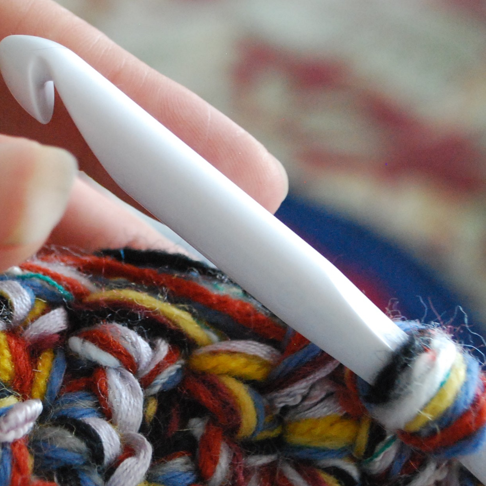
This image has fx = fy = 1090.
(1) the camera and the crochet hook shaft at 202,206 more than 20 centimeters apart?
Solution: nope
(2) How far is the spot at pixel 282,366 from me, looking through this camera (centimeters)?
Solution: 13.5 centimeters
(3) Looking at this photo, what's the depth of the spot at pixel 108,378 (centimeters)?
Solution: 13.3 centimeters
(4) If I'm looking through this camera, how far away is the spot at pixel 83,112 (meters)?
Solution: 0.130 meters
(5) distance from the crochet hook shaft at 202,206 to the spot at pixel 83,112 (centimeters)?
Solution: 1.9 centimeters
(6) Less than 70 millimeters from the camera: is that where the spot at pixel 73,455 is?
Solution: nope
